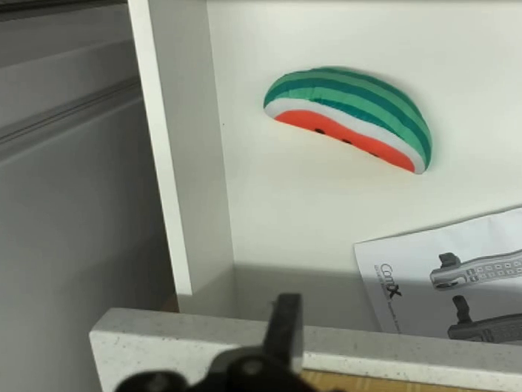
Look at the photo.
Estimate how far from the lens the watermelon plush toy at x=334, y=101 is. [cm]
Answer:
39.8 centimeters
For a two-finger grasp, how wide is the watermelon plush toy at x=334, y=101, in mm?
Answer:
51 millimeters
